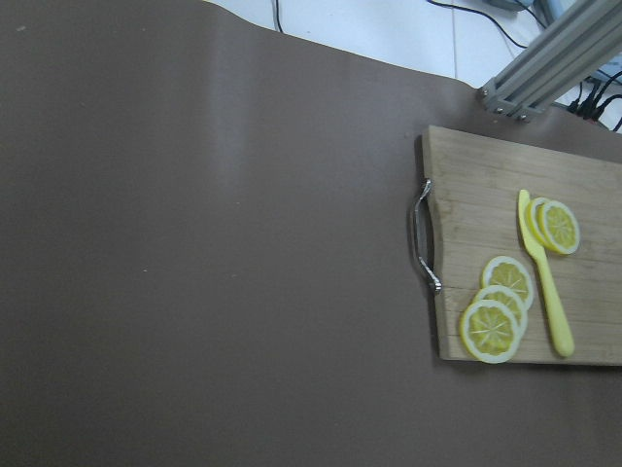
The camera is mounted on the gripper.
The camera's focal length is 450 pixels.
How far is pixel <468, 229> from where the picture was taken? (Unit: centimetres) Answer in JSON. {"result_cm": 44.8}
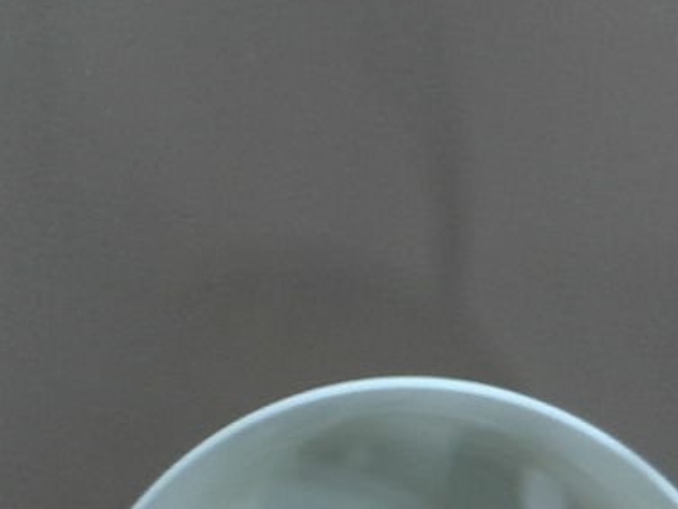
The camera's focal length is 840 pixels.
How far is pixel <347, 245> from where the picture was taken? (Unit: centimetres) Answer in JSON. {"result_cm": 18.4}
